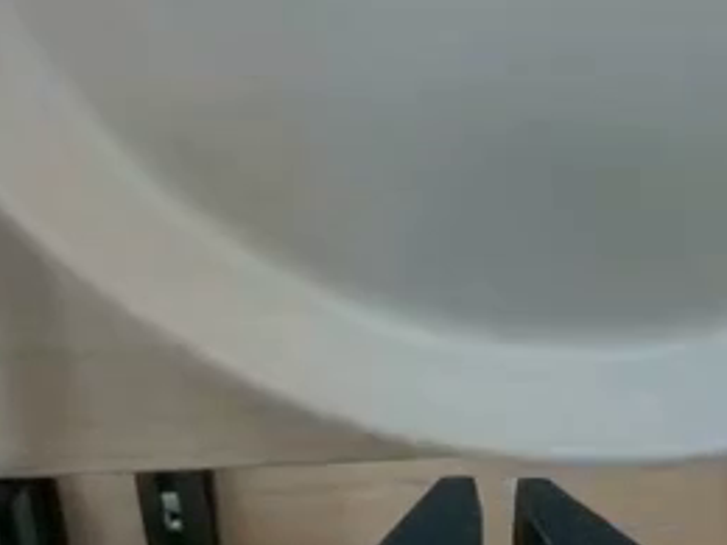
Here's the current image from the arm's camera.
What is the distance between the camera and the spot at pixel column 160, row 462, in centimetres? 15
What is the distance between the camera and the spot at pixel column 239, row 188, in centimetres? 14
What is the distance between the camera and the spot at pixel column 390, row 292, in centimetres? 14
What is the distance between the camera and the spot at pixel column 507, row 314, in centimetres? 14
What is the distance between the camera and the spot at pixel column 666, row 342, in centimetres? 14
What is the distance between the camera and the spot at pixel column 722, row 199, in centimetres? 14
